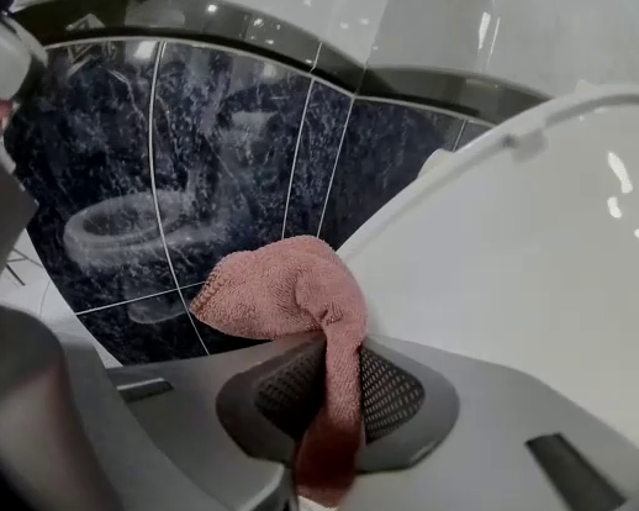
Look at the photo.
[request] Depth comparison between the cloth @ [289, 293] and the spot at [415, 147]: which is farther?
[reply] The spot at [415, 147]
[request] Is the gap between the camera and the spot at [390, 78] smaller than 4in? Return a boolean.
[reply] False
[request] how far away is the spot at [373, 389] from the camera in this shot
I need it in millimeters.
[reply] Around 79mm
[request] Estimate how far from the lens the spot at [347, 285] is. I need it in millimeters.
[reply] Around 102mm
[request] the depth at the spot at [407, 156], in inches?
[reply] Around 9.9in
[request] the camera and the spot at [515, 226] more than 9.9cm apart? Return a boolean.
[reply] False
